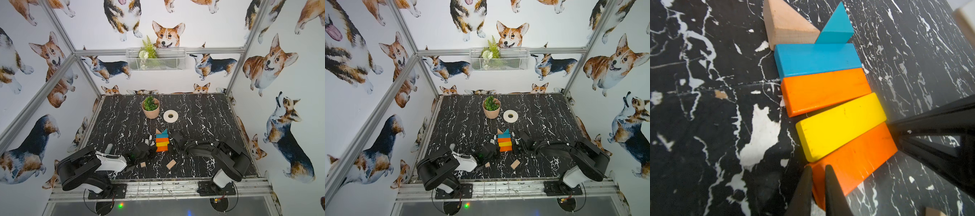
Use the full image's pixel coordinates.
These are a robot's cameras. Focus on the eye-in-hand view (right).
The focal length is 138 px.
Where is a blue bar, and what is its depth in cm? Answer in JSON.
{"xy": [818, 59], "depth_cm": 12.9}
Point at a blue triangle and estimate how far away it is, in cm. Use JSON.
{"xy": [837, 26], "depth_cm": 13.2}
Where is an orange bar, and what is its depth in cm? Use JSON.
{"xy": [825, 91], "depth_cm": 12.1}
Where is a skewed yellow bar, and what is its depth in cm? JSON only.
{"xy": [842, 124], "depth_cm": 11.3}
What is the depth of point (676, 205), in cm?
7.4
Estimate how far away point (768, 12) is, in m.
0.114
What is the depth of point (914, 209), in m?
0.137
